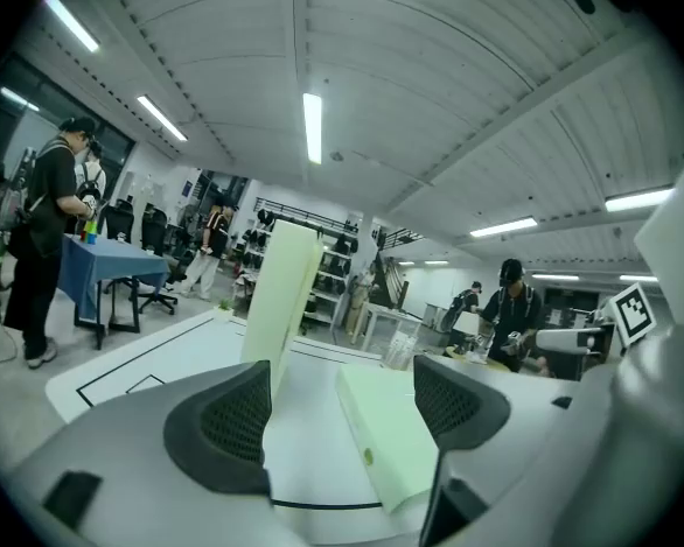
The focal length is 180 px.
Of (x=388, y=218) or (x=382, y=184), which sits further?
(x=388, y=218)

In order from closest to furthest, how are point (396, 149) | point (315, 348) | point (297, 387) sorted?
point (297, 387), point (315, 348), point (396, 149)

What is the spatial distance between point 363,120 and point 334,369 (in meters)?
2.467

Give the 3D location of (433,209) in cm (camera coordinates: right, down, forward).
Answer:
(185.8, -131.1, 323.8)

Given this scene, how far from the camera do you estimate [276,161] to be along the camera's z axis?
3.067 m

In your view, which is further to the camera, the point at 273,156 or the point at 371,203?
the point at 371,203

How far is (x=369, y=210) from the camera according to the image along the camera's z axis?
3.816 meters

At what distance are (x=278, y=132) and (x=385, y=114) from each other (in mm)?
1654

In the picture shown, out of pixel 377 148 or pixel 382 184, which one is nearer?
pixel 377 148

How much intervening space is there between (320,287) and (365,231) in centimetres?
160.3

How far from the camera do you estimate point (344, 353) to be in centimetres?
61.3

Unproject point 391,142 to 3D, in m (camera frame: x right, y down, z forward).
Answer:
(0.644, -1.710, 1.952)

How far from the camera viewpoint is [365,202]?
3.797m

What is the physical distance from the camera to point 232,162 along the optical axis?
3303mm

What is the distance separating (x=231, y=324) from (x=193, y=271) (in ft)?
8.805

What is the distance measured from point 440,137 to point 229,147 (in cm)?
371.8

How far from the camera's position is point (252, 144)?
2.586m

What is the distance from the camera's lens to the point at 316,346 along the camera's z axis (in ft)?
1.987

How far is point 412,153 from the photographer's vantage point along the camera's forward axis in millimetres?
2008

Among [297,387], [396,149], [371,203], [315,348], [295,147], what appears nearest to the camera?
[297,387]

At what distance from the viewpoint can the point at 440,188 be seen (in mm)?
2503

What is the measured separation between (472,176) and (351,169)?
1.936 m

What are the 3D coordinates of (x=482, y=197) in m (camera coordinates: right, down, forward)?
(2.227, -1.212, 2.235)
